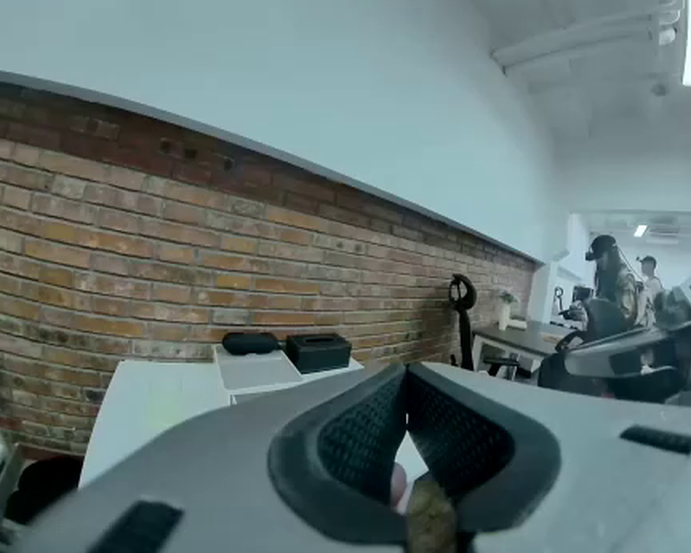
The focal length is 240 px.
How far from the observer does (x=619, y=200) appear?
147.2cm

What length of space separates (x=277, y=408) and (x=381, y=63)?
1.068 metres

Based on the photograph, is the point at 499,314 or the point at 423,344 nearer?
the point at 423,344

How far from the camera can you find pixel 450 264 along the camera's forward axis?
4.363ft

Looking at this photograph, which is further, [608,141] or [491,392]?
[608,141]

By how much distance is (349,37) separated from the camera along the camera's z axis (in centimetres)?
62.4

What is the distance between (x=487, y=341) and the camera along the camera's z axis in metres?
1.472

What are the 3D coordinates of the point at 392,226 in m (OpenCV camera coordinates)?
(0.209, -0.227, 1.054)

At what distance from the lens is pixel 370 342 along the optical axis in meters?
1.093

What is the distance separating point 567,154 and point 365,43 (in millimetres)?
2965

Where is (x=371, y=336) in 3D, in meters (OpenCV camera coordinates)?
(0.115, 0.275, 1.093)

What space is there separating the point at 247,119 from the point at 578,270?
17.194 feet

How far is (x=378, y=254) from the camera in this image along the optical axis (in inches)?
40.92

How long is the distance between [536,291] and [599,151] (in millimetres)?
1914

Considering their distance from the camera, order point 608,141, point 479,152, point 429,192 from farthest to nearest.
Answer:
point 608,141 > point 479,152 > point 429,192

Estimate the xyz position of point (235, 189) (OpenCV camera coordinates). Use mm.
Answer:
(-348, -260, 714)

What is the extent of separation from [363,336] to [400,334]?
23.1 cm

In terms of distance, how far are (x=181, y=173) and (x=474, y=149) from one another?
134.3 centimetres

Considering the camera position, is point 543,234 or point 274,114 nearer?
point 274,114

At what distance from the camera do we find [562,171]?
1.989 meters

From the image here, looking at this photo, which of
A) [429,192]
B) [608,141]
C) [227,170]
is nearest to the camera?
[227,170]

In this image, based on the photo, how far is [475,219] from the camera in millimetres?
1188

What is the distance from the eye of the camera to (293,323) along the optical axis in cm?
89.2
